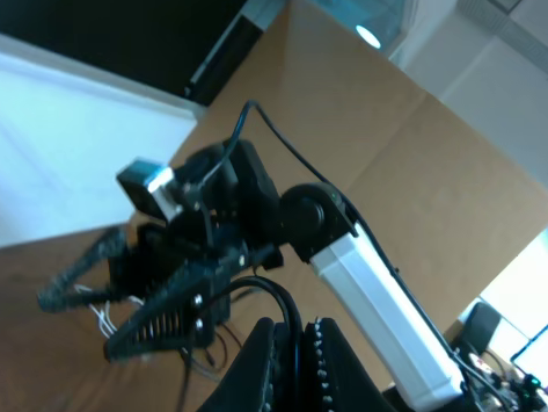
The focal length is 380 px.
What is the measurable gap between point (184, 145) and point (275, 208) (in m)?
0.725

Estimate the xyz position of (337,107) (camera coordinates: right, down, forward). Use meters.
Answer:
(0.157, -0.241, 0.912)

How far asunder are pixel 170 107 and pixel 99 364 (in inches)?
21.55

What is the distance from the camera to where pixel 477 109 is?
3207mm

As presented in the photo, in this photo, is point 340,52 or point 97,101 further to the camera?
point 340,52

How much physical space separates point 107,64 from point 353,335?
80.4 cm

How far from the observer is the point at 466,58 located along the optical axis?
3171 millimetres

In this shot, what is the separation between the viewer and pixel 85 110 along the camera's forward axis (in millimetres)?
675

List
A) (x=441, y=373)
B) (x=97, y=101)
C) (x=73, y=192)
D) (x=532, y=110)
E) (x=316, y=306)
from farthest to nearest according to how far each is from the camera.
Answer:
(x=532, y=110), (x=316, y=306), (x=73, y=192), (x=97, y=101), (x=441, y=373)

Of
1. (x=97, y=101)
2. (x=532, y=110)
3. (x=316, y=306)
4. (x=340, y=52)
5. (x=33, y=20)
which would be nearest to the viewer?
(x=33, y=20)

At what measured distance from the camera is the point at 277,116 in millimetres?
950

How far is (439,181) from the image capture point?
34.35 inches

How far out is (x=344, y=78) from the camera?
2.959ft

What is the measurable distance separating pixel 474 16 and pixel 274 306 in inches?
125.46

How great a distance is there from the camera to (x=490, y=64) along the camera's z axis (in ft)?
10.249

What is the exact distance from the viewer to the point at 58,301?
28.4 centimetres

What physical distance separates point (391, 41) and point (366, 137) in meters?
1.989

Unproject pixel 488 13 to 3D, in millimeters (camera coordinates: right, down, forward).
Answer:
(1724, -1549, 2895)

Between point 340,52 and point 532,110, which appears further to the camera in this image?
point 532,110

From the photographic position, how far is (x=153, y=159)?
38.14 inches

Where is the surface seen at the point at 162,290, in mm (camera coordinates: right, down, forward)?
(-76, 58, 263)

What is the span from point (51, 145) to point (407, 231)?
762mm
